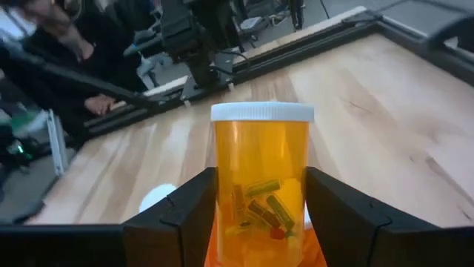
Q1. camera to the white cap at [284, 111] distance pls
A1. approx. 8.7 cm

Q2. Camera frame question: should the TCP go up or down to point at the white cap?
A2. up

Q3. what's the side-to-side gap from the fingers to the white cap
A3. right by 0.6 cm

